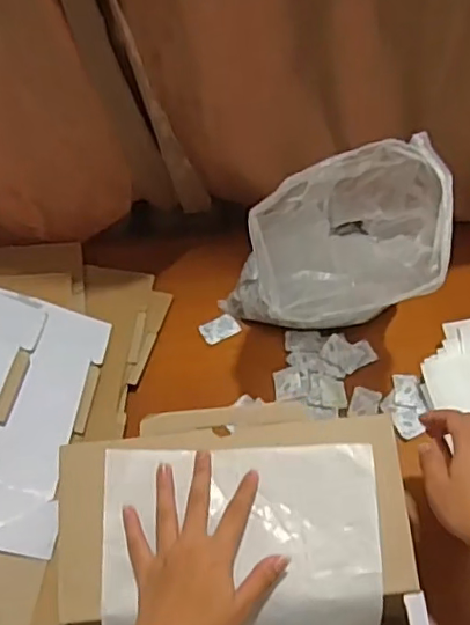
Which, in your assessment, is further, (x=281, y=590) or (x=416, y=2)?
(x=416, y=2)

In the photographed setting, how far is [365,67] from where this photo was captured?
65.6cm

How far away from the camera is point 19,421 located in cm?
63.0

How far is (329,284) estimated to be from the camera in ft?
1.920

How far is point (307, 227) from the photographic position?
2.225 feet

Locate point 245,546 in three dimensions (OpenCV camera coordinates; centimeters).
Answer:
(0.9, 18.1, 48.1)

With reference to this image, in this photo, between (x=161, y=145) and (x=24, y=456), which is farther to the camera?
(x=161, y=145)

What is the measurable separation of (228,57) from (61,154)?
0.214 meters

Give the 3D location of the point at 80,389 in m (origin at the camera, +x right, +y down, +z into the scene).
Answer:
(-0.160, 0.083, 0.681)

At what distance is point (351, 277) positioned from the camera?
0.586 meters

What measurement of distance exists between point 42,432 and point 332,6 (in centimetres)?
45.9

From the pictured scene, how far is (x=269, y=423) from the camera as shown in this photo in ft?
1.794

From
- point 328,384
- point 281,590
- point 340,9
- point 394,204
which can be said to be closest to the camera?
point 281,590

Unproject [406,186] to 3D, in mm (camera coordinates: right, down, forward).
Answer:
(133, -91, 535)

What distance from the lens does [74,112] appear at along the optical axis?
0.725 metres

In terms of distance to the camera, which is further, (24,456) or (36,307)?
(36,307)

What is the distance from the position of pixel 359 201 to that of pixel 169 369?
0.877 ft

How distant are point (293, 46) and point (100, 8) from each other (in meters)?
0.186

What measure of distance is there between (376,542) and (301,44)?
1.474ft

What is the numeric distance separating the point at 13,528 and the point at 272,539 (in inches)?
9.64

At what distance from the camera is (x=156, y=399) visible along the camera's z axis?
70.2 centimetres

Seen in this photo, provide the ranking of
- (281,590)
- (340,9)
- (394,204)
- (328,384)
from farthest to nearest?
1. (328,384)
2. (340,9)
3. (394,204)
4. (281,590)

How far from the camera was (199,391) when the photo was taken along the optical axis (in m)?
0.711
